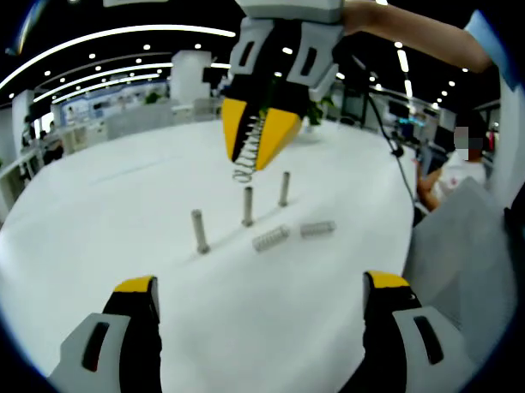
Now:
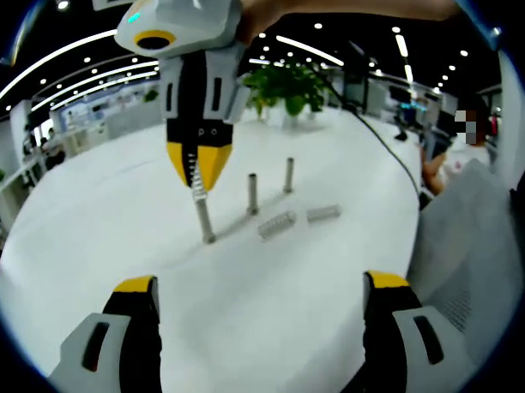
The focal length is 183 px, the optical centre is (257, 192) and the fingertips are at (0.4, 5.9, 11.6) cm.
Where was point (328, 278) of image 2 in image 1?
[320, 292]
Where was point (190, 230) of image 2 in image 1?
[184, 240]
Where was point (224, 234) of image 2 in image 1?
[218, 245]
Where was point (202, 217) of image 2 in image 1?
[196, 228]
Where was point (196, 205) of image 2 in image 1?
[192, 216]
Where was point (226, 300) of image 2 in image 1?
[218, 309]
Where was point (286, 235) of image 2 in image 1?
[280, 249]
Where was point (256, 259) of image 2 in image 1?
[249, 272]
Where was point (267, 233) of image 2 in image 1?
[260, 246]
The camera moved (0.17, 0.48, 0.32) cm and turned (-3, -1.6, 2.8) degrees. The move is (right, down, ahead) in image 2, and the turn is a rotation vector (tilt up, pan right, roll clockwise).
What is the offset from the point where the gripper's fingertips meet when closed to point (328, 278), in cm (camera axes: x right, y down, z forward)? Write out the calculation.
Same point in image 1: (320, 292)
Lens distortion: too large to triangulate
Estimated depth ~ 16.3 cm
Right of the camera ~ 7.4 cm
Down from the camera ~ 8.9 cm
Offset = (right, down, depth) - fingertips = (7.4, 8.9, 16.3) - (0.4, 5.9, 11.6) = (7.0, 3.0, 4.7) cm
Between the fingers? no
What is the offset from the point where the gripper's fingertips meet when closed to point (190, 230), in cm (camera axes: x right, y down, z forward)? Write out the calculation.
Same point in image 1: (184, 240)
Lens distortion: small
With the camera's turn undone = (184, 240) rotated by (3, 1.6, -2.8) degrees = (193, 233)
Parallax in x = 193 - 190 = 3 px, too small to triangulate
Estimated depth ~ 22.3 cm
Right of the camera ~ -8.7 cm
Down from the camera ~ 5.0 cm
Offset = (right, down, depth) - fingertips = (-8.7, 5.0, 22.3) - (0.4, 5.9, 11.6) = (-9.1, -0.9, 10.7) cm
Between the fingers? no
